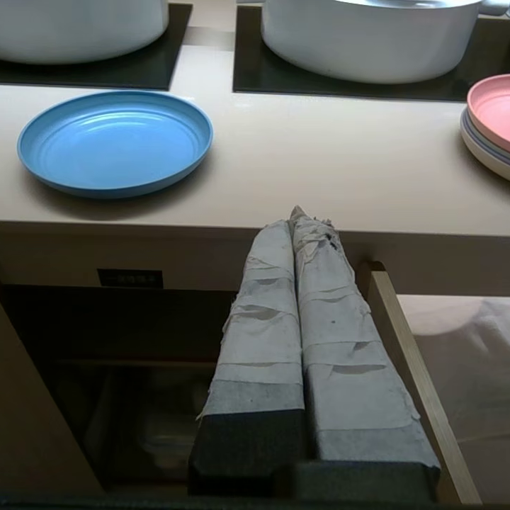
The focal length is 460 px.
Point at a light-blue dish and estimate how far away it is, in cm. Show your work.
Pixel: (112, 144)
Edge pixels: (19, 154), (212, 135)
Size in the image = sqrt((212 - 19)^2 + (154 - 135)^2) = 194 px
Actual size: about 19.6 cm
Distance from the camera = focal length * actual size / size in the image = 460 * 19.6 / 194 = 46.5 cm
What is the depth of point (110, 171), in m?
0.470
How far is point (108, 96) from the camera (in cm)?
54.2
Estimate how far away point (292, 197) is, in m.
0.459
